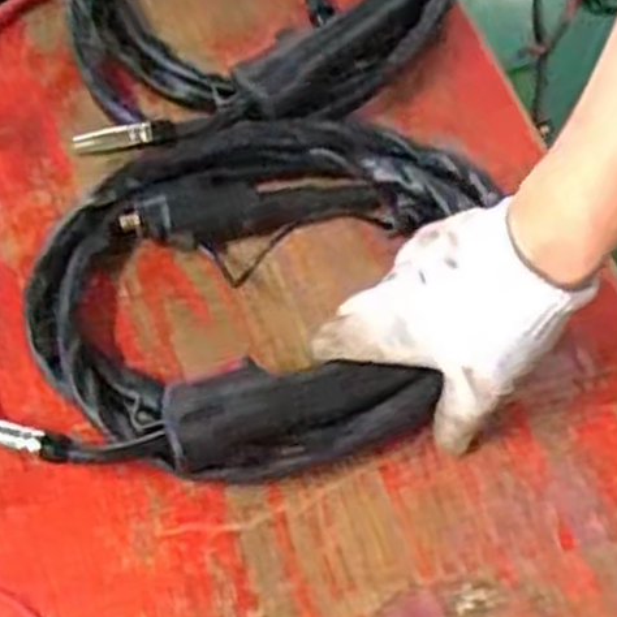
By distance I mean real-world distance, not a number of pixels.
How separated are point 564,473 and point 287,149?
10.69 inches

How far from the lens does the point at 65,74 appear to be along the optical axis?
732 millimetres

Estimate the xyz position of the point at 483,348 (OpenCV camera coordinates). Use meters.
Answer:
(0.090, 0.021, 0.539)

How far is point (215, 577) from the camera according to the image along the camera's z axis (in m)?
0.561

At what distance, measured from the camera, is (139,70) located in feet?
2.325

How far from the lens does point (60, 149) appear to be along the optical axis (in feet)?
2.311

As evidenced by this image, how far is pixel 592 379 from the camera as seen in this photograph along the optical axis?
632 mm

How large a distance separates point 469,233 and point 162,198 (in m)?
0.205

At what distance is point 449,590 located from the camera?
22.44 inches

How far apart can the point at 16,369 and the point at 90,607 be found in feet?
0.522

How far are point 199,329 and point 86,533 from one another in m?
0.149

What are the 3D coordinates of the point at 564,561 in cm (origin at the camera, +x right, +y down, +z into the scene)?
(14.3, 14.3, 58.1)

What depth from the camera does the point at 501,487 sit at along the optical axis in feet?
1.971

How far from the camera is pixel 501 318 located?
533 mm

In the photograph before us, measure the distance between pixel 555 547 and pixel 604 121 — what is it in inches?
9.40

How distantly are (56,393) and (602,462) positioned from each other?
12.91 inches

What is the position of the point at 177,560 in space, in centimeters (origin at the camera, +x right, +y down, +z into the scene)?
(-7.5, 14.4, 56.5)

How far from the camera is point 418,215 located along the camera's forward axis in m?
0.678
